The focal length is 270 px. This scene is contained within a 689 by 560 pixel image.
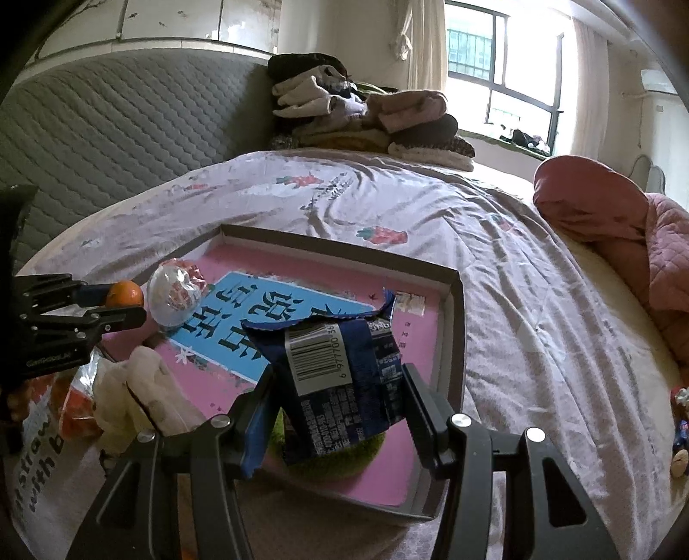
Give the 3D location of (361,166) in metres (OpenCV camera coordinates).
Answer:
(0.056, -0.378, 0.671)

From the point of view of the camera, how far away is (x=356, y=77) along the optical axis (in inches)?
77.23

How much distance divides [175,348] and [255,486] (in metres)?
0.131

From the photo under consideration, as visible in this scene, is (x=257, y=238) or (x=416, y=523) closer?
(x=416, y=523)

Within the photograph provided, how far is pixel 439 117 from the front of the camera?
2.836ft

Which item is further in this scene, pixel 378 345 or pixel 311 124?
pixel 311 124

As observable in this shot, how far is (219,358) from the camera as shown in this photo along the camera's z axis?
0.601 ft

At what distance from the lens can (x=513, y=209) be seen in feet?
1.655

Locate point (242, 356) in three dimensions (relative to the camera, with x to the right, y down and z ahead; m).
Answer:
(-0.075, 0.042, 0.187)

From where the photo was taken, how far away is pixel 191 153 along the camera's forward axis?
76.7 cm

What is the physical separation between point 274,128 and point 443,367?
1413 millimetres

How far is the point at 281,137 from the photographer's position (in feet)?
3.703

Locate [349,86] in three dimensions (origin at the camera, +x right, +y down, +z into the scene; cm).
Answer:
(4.2, -118.1, 110.3)

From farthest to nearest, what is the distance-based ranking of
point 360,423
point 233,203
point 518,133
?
1. point 518,133
2. point 233,203
3. point 360,423

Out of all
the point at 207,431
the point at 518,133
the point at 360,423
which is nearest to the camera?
the point at 207,431

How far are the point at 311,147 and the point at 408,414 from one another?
1.304 meters

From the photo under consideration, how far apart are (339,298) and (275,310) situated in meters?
0.061

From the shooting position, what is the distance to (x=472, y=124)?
7.447ft

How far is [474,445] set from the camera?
0.202 ft

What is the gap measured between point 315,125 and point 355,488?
52.80 inches

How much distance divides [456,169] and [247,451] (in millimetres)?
1179

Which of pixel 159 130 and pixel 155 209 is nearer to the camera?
pixel 155 209

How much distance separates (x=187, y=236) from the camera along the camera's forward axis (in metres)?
0.339
